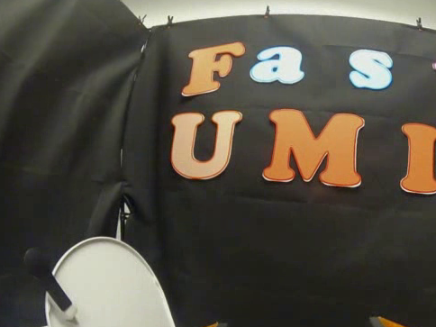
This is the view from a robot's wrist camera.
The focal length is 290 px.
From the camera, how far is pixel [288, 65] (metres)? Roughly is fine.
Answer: 1.27 metres
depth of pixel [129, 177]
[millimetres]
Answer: 1438 millimetres
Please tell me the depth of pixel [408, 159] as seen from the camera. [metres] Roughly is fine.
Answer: 0.98 metres
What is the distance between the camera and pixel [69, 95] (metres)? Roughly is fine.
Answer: 1.19 metres
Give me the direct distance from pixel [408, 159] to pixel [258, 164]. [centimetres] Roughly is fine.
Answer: 61 centimetres
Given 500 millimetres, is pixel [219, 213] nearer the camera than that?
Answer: nope
